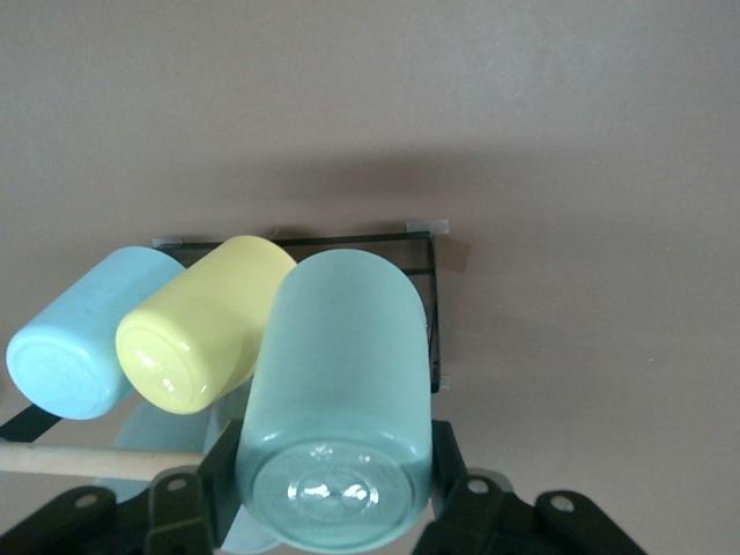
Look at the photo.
mint cup position in the image	(339, 406)
the sky blue cup at (84, 346) distance from viewpoint	21.9 centimeters
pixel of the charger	Not visible
distance from camera to point (481, 126)	29.5 centimeters
